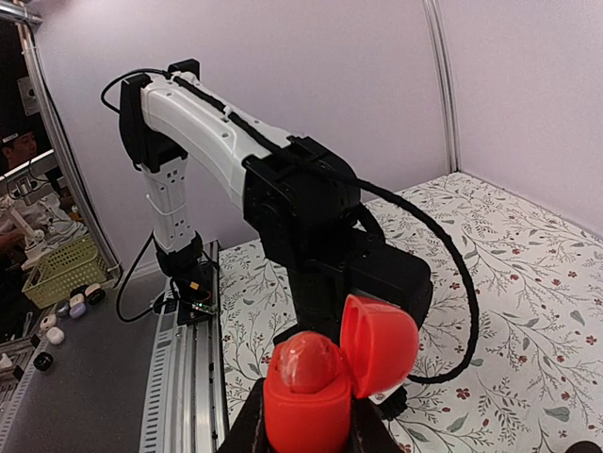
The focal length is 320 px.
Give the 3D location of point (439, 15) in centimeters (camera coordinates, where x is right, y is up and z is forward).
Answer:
(37.5, 57.3, 69.9)

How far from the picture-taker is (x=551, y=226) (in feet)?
1.69

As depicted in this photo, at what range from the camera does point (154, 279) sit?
0.72 metres

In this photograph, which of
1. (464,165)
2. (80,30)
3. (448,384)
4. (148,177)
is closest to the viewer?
(448,384)

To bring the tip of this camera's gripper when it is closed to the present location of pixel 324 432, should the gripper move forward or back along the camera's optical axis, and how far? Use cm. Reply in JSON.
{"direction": "back", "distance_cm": 3.5}

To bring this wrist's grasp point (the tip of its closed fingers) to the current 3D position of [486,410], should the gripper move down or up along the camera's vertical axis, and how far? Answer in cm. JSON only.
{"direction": "down", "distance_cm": 15.3}

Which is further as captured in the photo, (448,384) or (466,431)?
(448,384)

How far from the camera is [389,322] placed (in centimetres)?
7.2

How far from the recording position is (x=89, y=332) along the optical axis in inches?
22.56

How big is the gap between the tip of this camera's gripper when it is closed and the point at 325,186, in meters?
0.16

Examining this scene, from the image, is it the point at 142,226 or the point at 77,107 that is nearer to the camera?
the point at 77,107

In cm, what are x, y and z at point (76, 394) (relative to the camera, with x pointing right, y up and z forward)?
(-39.9, -29.9, 41.4)

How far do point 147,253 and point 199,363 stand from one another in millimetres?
442

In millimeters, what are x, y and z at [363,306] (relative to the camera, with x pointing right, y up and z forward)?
(16, -21, 81)

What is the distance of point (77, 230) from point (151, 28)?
1.17m

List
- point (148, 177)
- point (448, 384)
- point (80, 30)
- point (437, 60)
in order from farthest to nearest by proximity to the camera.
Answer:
point (437, 60), point (80, 30), point (148, 177), point (448, 384)

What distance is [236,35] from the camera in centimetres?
64.5

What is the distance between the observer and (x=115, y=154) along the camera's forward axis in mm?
677

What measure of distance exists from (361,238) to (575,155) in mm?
563

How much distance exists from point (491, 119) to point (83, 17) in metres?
1.03

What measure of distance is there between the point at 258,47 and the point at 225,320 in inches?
23.51

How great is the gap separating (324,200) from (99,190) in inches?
27.98

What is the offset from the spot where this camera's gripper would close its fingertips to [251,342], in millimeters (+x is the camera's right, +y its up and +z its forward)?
(-82, -130, 381)

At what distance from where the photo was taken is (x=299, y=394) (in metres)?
0.06

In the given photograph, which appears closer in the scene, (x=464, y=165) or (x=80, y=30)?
(x=80, y=30)

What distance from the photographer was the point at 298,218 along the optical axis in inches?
8.42

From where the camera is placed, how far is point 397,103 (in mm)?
806
